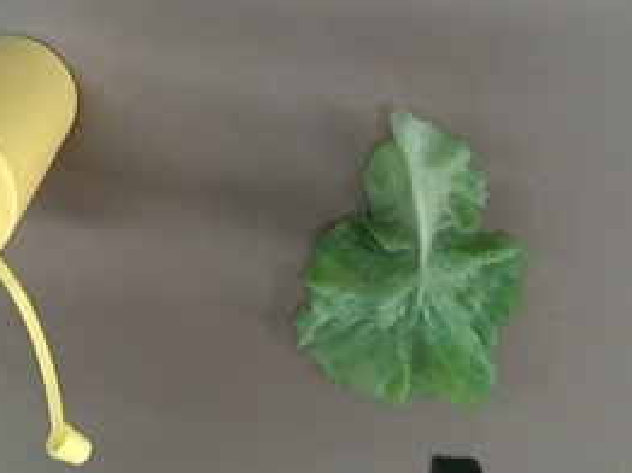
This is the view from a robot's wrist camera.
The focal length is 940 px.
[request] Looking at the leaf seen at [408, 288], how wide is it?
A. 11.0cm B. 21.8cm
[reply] A.
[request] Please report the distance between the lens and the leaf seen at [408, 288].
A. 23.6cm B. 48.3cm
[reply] B.
